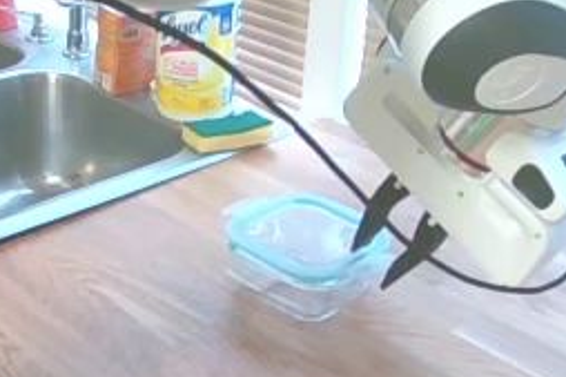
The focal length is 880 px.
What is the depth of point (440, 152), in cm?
65.5
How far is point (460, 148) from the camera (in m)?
0.62
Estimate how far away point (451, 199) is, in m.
0.66
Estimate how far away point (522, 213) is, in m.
0.61
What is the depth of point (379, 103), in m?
0.68
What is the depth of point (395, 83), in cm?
66.5
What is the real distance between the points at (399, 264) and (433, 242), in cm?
4.3
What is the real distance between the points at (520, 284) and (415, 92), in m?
0.16
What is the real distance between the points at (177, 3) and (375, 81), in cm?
33.8
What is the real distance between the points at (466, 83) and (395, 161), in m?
0.20
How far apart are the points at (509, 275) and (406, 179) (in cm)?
10.6
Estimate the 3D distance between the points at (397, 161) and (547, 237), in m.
0.13
